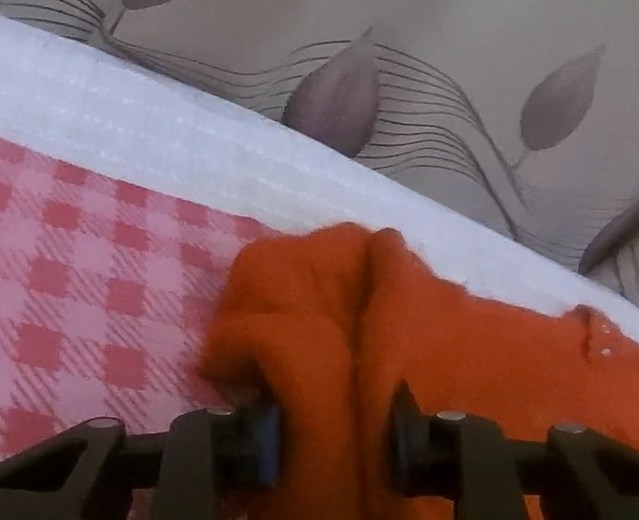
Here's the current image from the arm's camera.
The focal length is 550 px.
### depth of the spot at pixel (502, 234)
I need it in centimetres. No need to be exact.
Roughly 41 cm from the viewpoint.

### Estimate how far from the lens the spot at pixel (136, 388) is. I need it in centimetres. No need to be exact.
I'd say 14 cm.

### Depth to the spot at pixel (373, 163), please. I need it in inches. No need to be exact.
I'd say 13 in.

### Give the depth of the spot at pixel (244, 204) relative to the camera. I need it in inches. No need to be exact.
Roughly 9 in.

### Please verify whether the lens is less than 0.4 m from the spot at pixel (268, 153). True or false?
true

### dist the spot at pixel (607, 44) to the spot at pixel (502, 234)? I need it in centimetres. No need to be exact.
About 17 cm, straight-line.

